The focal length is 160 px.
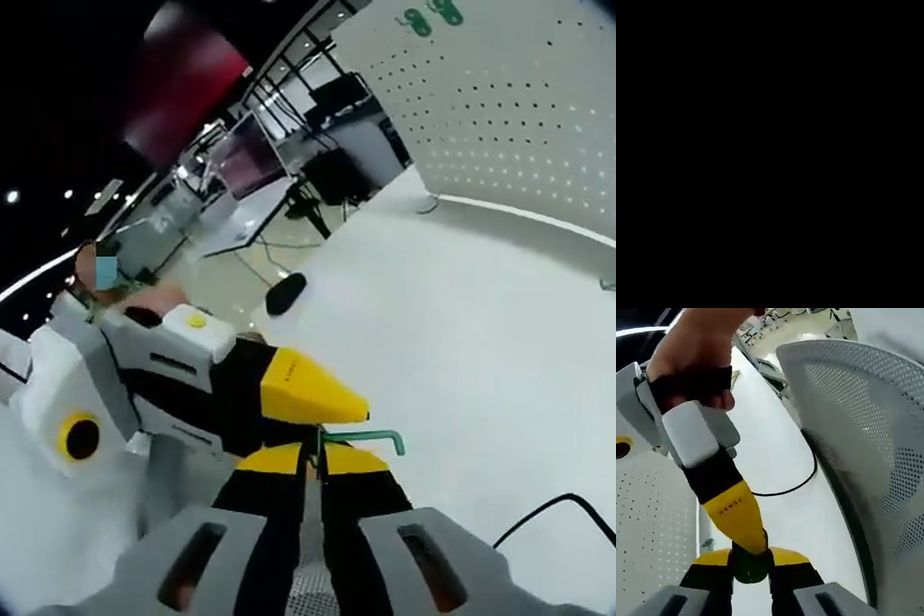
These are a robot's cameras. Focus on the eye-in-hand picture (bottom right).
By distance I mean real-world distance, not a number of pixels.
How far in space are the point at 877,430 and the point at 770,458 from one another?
0.255 metres

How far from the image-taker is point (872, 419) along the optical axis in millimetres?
137

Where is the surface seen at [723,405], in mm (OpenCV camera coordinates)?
(-41, -52, 136)

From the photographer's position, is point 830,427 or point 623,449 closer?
point 623,449

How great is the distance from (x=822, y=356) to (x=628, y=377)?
7.63 inches

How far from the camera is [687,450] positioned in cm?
6.7

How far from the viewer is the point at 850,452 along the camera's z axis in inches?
7.99

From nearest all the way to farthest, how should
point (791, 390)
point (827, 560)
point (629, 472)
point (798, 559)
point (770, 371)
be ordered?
point (798, 559)
point (827, 560)
point (791, 390)
point (629, 472)
point (770, 371)

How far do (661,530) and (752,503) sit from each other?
0.437 meters

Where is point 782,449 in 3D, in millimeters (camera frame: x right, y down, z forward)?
(28, -26, 348)

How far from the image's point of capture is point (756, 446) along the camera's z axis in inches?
16.44

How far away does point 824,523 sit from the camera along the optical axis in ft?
0.738

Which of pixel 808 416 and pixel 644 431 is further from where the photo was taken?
pixel 808 416

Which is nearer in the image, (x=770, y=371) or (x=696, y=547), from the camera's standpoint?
(x=696, y=547)

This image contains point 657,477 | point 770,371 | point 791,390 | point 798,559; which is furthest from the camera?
point 770,371

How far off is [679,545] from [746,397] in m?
0.569

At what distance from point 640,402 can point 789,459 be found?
0.281m

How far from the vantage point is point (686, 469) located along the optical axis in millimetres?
68

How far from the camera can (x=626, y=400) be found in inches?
2.63

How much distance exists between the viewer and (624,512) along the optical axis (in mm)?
283

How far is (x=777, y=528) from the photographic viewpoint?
0.277 meters

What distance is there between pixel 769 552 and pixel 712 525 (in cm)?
37.2

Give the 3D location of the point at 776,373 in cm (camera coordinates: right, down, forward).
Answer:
(6.2, -57.7, 93.3)
